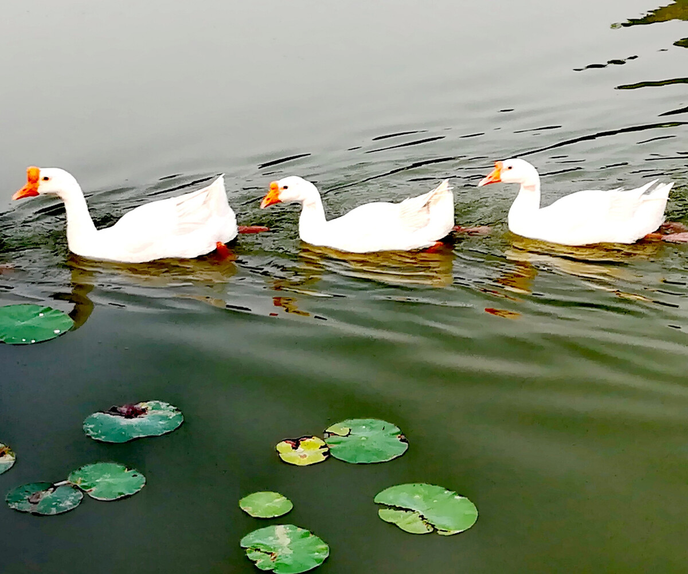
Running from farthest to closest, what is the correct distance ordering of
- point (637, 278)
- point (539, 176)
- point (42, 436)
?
point (539, 176), point (637, 278), point (42, 436)

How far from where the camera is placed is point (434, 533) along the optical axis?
14.8 ft

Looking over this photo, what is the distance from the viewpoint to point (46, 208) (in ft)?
31.8

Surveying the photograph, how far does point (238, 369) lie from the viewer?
6234mm

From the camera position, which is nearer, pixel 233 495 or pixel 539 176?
pixel 233 495

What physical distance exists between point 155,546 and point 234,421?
3.83 ft

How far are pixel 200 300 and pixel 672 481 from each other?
13.4 feet

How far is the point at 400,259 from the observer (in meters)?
8.37

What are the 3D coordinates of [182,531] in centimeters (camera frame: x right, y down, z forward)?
(-84, 127, 464)

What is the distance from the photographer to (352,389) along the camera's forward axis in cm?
589

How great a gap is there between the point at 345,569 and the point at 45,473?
188 cm

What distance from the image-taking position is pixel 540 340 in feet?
21.2

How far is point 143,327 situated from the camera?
6.96 meters

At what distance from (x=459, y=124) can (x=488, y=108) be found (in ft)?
2.41

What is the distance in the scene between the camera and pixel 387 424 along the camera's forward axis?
5.40 m

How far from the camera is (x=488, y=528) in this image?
4.55m

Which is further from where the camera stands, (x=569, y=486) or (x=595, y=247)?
(x=595, y=247)

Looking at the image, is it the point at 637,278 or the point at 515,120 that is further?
the point at 515,120

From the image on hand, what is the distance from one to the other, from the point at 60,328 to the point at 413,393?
2894mm

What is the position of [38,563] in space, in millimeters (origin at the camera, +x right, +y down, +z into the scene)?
(-1516, 1372, 4441)

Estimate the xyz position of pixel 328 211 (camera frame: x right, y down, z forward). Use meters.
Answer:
(-0.16, -0.81, 9.59)

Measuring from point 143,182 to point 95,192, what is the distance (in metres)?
0.56

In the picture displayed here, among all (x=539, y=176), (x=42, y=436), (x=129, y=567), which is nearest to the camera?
(x=129, y=567)
